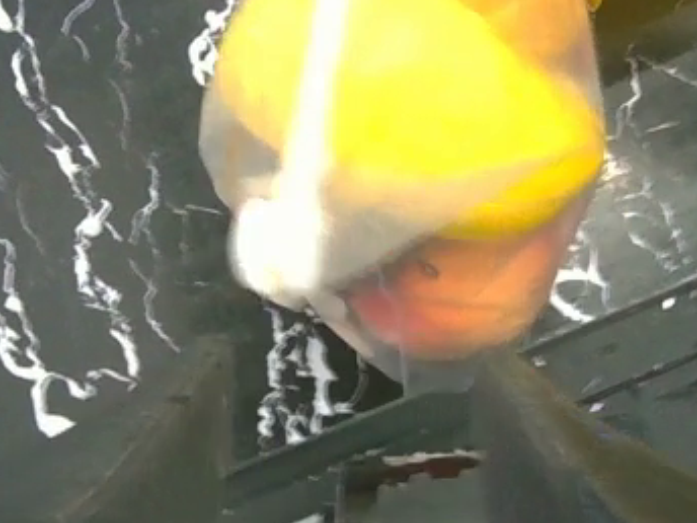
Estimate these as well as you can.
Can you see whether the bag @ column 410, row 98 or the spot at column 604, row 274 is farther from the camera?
the spot at column 604, row 274

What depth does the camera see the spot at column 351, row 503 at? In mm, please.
roughly 282 mm

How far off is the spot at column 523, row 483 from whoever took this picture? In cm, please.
roughly 10.9 cm

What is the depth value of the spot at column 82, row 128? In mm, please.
roughly 469 mm

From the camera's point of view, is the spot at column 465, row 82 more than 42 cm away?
no

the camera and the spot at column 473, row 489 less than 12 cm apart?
no

